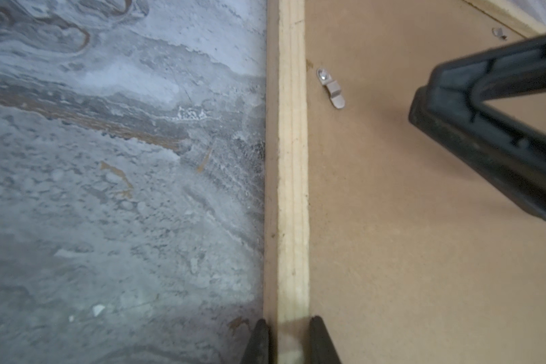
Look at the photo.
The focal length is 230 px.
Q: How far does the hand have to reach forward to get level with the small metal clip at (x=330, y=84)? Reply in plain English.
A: Still 77 millimeters.
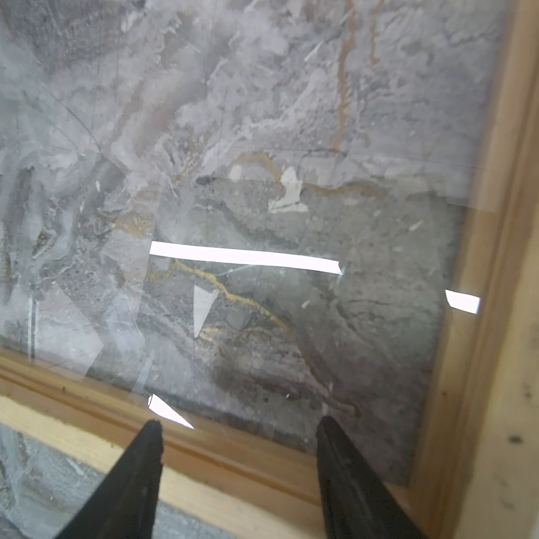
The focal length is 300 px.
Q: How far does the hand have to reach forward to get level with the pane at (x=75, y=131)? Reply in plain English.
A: Still 69 millimeters.
